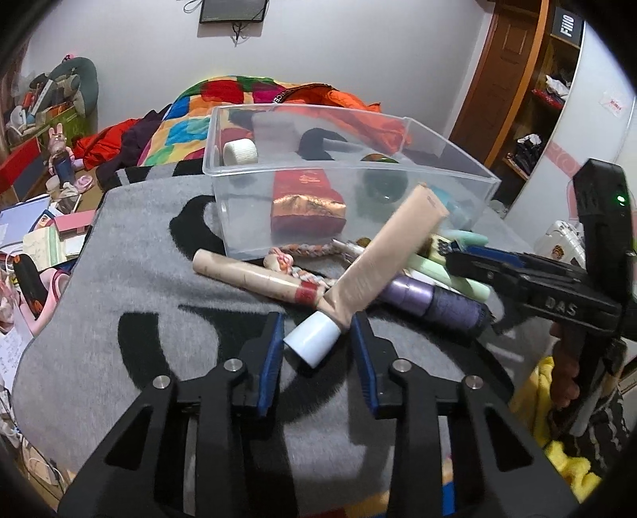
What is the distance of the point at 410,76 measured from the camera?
1.53 metres

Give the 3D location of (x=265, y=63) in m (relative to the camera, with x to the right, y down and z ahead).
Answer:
(-0.358, -1.304, 1.230)

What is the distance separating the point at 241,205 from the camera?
13.1cm

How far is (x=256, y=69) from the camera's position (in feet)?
4.10

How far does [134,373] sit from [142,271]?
0.242 ft

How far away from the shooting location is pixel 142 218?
0.17 metres

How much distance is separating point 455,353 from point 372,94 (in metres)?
2.06

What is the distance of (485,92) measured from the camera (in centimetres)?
143.2

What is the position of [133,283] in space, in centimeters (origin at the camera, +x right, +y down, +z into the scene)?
(-12.7, 1.8, 13.1)

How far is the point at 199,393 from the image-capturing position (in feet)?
0.22

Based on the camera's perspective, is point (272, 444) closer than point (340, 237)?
Yes

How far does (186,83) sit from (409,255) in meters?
1.79

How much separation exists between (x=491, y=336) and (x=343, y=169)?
0.534 ft

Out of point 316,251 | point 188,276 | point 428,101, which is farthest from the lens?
point 428,101

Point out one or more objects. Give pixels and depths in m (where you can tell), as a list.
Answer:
- white cap (315, 344): 0.110 m
- clear plastic bin (446, 175)
- purple bottle (434, 301): 0.136 m
- beige stick (255, 276): 0.140 m
- grey-black blanket (131, 303): 0.122 m
- beige cosmetic tube (382, 263): 0.133 m

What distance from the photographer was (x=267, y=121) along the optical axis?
232mm

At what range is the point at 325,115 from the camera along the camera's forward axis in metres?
0.25

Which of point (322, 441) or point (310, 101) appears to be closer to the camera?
point (322, 441)
